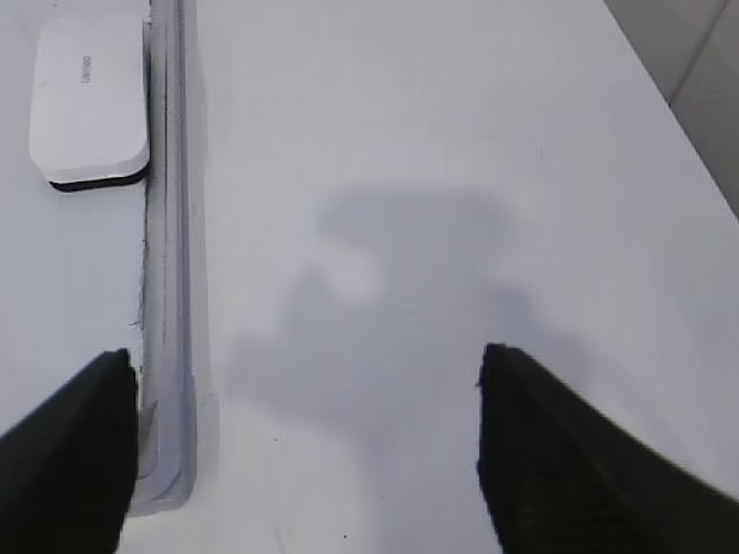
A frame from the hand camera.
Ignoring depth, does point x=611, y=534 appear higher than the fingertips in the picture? No
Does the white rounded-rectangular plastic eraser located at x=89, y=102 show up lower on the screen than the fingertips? No
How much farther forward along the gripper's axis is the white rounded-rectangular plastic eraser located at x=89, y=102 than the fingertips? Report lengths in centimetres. 30.0 cm
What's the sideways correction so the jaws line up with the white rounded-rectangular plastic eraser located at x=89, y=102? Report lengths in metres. Left: 0.117 m
